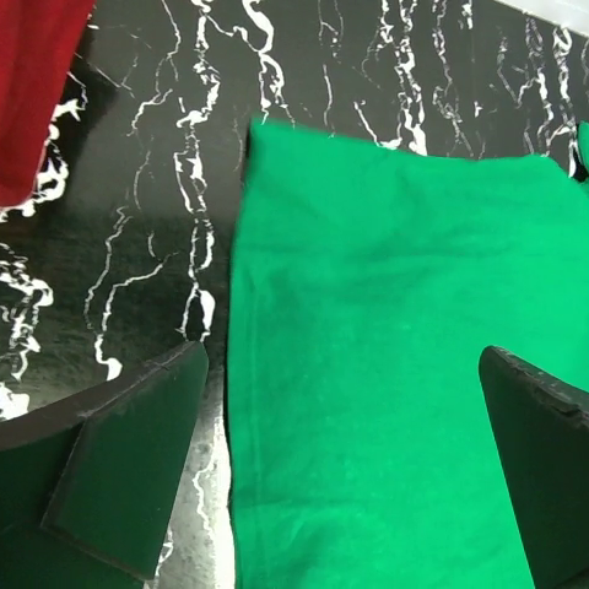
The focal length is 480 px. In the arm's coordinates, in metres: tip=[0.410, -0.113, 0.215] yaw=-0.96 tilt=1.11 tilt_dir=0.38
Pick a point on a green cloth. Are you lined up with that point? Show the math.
Green cloth: at (387, 264)
Spot straight below the gripper: (219, 376)
Offset right in the image ≈ 0.115 m
Offset up in the image ≈ 0.087 m
Image right, in the arm's axes = (cos(yaw), sin(yaw)) = (cos(-0.96), sin(-0.96)) = (0.574, -0.819)
Image up, in the arm's axes = (-sin(yaw), cos(yaw)) = (0.819, 0.574)
Move = offset right · image right + offset up · image up = 0.115 · (0.574, -0.819) + 0.087 · (0.819, 0.574) = (0.137, -0.044) m
New position = tip + move = (0.410, -0.113) + (0.137, -0.044) = (0.547, -0.157) m
Distance to move = √(0.137² + (-0.044)²) = 0.144 m
Lined up (within 0.02 m)? 0.144 ≥ 0.02, so no
